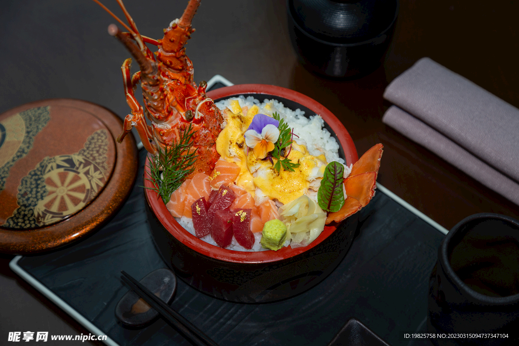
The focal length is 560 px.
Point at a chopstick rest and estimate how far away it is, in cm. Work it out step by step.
Pixel: (139, 306)
Endpoints: (121, 322), (174, 273)
Span in the image = √((174 − 121)² + (322 − 273)²) = 72 px
Actual span ≈ 6.3 cm
Depth = focal length × actual span ÷ span in the image = 560 × 6.3 ÷ 72 = 49.0 cm
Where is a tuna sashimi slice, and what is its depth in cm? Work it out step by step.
Pixel: (200, 218)
Endpoints: (198, 198), (202, 236)
Span in the image = √((202 − 198)² + (236 − 198)²) = 38 px
Actual span ≈ 3.1 cm
Depth = focal length × actual span ÷ span in the image = 560 × 3.1 ÷ 38 = 45.7 cm
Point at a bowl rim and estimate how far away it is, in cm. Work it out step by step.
Pixel: (250, 255)
Endpoints: (191, 249), (320, 104)
Span in the image = √((320 − 191)² + (249 − 104)²) = 194 px
Actual span ≈ 15.8 cm
Depth = focal length × actual span ÷ span in the image = 560 × 15.8 ÷ 194 = 45.6 cm
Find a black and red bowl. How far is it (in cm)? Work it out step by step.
Pixel: (259, 264)
Endpoints: (211, 294), (334, 116)
Span in the image = √((334 − 211)² + (294 − 116)²) = 216 px
Actual span ≈ 17.6 cm
Depth = focal length × actual span ÷ span in the image = 560 × 17.6 ÷ 216 = 45.6 cm
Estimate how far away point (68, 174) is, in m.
0.540
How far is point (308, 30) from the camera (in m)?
0.546
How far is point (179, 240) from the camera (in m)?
0.441
